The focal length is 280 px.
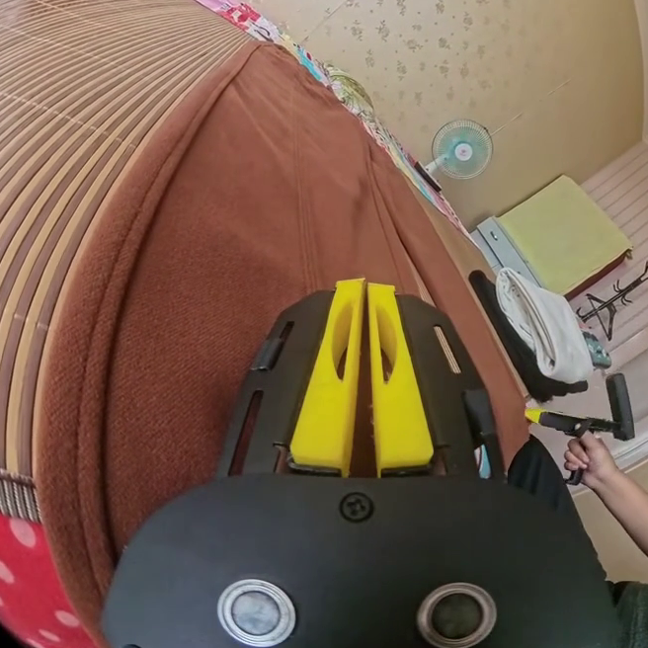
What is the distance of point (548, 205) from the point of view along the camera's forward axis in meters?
2.190

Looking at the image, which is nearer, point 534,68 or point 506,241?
point 534,68

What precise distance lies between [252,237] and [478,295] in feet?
2.594

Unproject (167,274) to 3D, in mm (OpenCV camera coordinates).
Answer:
(-85, -24, 137)

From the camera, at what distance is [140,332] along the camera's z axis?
0.114 metres

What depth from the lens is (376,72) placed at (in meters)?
1.341

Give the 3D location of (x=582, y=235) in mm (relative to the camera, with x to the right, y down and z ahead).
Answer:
(2604, -836, 1923)

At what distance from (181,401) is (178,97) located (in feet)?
0.965

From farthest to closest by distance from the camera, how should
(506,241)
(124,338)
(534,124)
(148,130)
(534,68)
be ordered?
1. (506,241)
2. (534,124)
3. (534,68)
4. (148,130)
5. (124,338)

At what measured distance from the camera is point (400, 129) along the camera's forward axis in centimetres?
175.2

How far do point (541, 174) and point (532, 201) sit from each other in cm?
33.1

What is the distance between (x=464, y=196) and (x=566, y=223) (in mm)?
1192

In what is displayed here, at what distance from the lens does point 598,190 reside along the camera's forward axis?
6.268 feet

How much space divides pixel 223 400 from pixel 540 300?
0.903 metres

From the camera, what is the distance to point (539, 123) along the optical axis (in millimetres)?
1577

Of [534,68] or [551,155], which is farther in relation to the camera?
[551,155]

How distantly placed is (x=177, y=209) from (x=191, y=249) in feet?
0.103

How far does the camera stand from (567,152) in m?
1.789

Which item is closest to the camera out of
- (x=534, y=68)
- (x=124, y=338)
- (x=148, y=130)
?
(x=124, y=338)

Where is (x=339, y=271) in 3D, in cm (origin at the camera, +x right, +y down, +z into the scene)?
(1.4, -5.0, 26.1)

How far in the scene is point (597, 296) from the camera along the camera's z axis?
1970mm

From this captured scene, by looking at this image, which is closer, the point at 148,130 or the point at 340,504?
the point at 340,504

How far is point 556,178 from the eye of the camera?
2121mm
